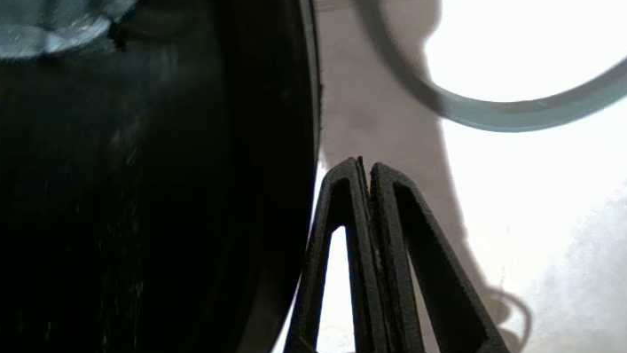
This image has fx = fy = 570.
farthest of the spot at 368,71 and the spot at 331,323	the spot at 331,323
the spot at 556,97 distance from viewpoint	422 mm
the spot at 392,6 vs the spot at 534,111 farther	the spot at 534,111
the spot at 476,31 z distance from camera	381 mm
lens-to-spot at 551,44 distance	397 mm
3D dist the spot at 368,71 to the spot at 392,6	47 mm
